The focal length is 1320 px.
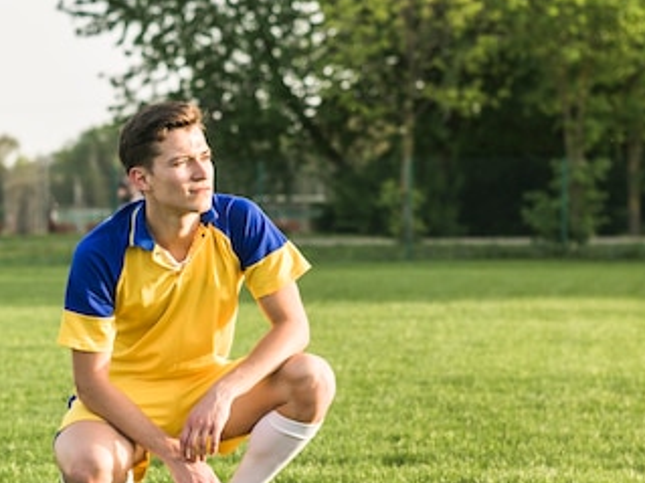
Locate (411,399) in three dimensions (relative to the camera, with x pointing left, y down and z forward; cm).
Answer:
(-48, 86, 724)

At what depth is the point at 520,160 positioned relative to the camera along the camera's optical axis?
25854 millimetres

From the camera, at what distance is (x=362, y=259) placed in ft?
83.3

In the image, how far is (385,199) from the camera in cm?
2563

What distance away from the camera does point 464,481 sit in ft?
16.4

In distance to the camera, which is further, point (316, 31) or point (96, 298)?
point (316, 31)

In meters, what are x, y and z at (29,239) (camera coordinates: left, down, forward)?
(5.73, -0.04, 25.57)

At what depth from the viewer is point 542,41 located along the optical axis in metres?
26.6

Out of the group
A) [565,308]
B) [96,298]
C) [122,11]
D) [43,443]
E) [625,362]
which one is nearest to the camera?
[96,298]

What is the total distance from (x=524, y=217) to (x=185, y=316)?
2183 centimetres

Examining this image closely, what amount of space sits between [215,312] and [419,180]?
22.1m

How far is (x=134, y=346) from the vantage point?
4162mm

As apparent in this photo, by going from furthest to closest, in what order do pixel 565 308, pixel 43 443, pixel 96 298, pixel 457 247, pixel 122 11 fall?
pixel 122 11
pixel 457 247
pixel 565 308
pixel 43 443
pixel 96 298

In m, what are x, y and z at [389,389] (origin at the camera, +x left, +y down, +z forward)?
(-0.38, 0.85, 7.63)

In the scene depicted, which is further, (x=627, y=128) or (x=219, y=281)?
(x=627, y=128)

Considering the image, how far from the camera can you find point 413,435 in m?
6.05

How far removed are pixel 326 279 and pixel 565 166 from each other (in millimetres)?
7915

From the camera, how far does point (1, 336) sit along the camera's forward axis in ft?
35.4

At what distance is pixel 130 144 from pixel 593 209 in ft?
73.1

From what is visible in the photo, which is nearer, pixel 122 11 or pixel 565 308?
pixel 565 308

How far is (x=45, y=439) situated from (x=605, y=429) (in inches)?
102

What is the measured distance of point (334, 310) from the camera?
43.9ft

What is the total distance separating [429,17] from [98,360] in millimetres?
24269
